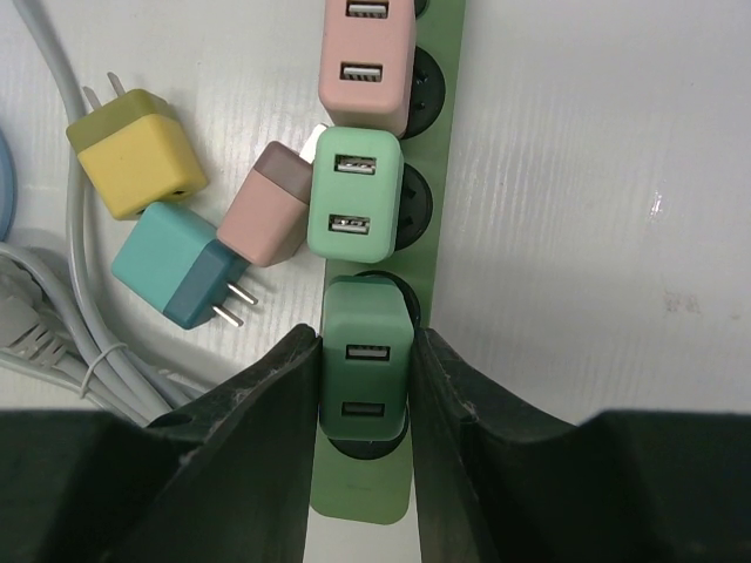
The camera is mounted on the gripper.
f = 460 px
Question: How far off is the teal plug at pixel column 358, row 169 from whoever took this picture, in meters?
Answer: It's about 0.140 m away.

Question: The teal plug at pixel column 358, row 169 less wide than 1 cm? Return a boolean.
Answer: False

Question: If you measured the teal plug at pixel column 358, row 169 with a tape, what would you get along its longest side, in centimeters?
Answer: My estimate is 3.9 cm.

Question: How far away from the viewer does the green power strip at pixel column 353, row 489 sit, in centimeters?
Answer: Somewhere near 19.9 cm.

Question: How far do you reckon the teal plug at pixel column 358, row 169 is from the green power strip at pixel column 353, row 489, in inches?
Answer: Around 5.4 in, point to point.

